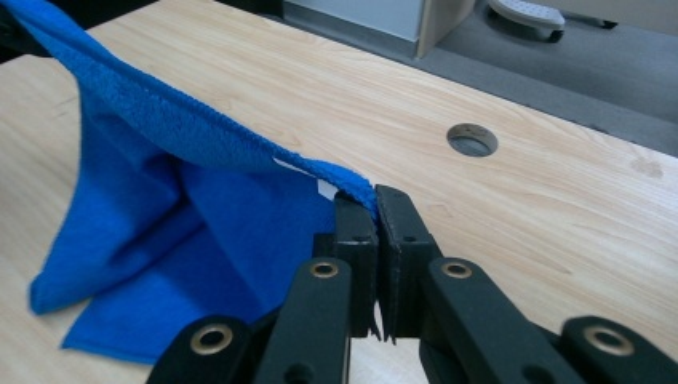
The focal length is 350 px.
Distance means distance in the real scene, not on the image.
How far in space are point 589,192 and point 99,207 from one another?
383 millimetres

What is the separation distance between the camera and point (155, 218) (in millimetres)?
250

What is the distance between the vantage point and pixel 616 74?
141.9 centimetres

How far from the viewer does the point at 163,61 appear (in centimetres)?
44.7

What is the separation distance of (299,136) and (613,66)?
5.563ft

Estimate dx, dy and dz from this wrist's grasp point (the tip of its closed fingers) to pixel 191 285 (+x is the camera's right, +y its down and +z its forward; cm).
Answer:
(-11.3, 6.0, 13.3)

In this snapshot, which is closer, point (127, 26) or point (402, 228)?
point (402, 228)

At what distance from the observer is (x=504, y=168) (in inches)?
12.56

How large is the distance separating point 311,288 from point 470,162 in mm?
295

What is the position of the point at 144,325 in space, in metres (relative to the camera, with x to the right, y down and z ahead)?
(-0.128, 0.089, 0.228)

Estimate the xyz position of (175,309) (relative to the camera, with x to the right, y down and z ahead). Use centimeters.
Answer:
(-11.1, 8.0, 23.5)

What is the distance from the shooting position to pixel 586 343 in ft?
0.174

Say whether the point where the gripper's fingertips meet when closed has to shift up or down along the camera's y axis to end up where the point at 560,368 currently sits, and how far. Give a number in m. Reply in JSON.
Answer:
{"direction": "down", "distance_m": 0.017}

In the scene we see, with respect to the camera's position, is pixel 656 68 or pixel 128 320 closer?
pixel 128 320

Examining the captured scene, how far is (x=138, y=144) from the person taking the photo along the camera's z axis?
21.8cm

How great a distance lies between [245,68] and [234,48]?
5.4cm

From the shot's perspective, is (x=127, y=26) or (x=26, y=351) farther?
(x=127, y=26)

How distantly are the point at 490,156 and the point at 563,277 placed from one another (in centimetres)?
12.7

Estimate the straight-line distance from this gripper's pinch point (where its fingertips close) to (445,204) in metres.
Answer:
0.199

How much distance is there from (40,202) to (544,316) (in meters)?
0.411

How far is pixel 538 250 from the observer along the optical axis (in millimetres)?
265

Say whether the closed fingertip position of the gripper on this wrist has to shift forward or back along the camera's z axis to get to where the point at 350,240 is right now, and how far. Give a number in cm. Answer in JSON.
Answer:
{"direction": "back", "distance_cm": 3.5}

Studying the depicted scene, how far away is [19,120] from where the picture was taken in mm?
373

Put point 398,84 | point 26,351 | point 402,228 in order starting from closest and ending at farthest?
point 402,228 → point 26,351 → point 398,84

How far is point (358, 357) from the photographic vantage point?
0.217 meters

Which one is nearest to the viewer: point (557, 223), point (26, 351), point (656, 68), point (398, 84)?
point (26, 351)

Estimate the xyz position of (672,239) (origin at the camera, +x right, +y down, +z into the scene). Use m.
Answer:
(0.260, 0.037, 0.269)
